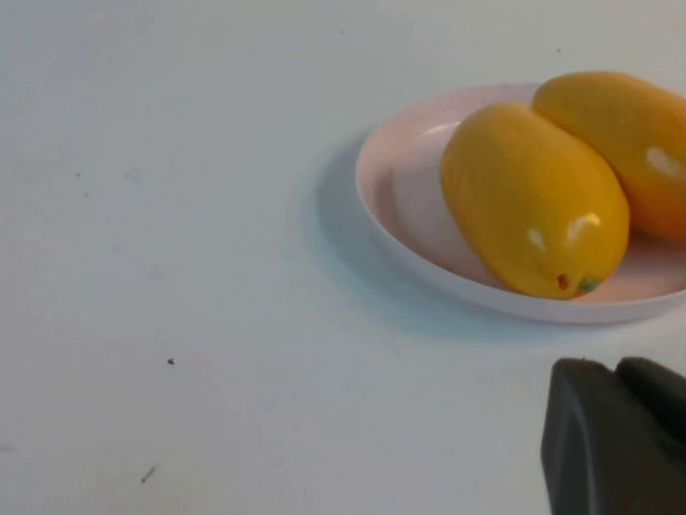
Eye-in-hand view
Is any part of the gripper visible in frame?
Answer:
Yes, its dark fingers show at the bottom right.
Give me the range from the camera to the spot at pixel (234, 480).
Answer:
23.4 centimetres
Checking: how far is the pink plate seen at (398, 197) from the spot at pixel (605, 439)?
Answer:
26.7 centimetres
Compute the depth of the pink plate seen at (398, 197) in camera coordinates.
Answer:
34.9 centimetres
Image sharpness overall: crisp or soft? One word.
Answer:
Soft
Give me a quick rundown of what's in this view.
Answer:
A pale pink plate holding two yellow-orange, mango-like fruits sits on a white surface at the upper right. Dark gripper fingers poke in at the bottom right corner. The rest of the surface is empty apart from a few small dark specks and marks.
Give the depth of the spot at pixel (17, 2) relative to the camera.
Answer:
55.4 centimetres
